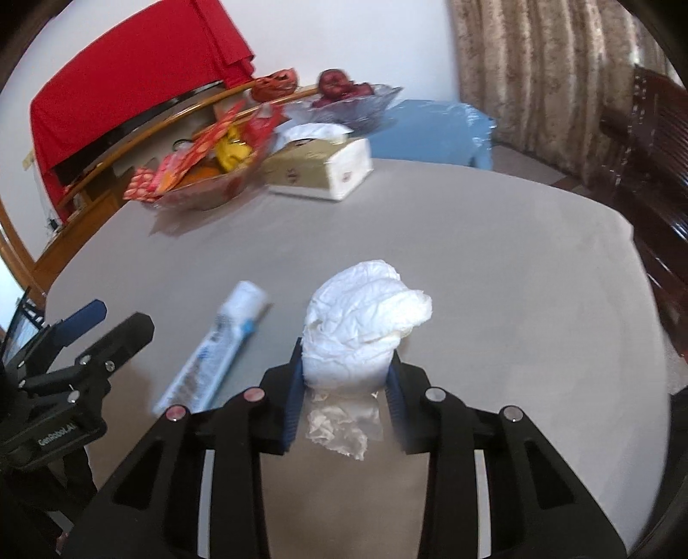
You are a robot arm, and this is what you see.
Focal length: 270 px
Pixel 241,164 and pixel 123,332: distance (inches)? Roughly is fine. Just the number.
11
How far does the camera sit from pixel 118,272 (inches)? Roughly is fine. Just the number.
13
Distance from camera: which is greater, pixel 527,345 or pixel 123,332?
pixel 527,345
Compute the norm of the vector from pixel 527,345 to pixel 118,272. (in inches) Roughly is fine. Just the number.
21
